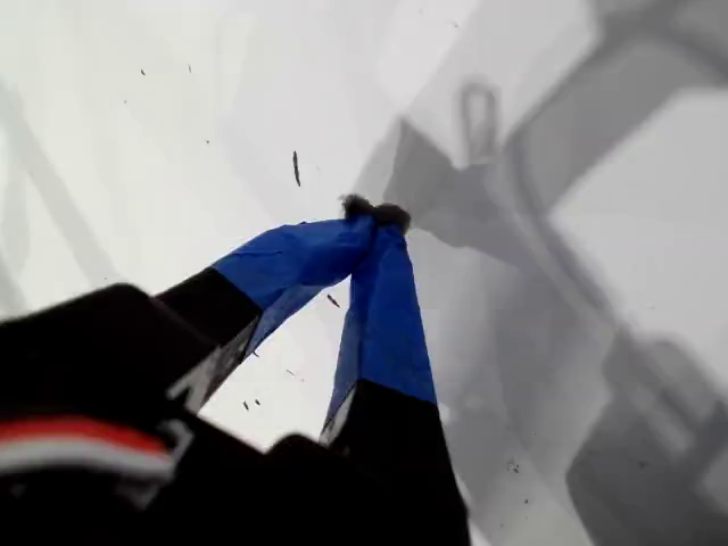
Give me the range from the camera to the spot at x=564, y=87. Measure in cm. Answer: Roughly 13.1 centimeters.
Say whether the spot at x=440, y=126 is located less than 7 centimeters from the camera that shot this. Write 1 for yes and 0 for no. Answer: 0
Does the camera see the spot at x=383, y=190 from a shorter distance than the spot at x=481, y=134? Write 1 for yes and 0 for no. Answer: 0
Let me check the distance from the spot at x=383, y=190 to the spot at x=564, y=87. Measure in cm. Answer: Best guess: 6.1 centimeters.
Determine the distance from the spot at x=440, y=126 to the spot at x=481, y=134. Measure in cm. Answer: It's about 1.3 centimeters.
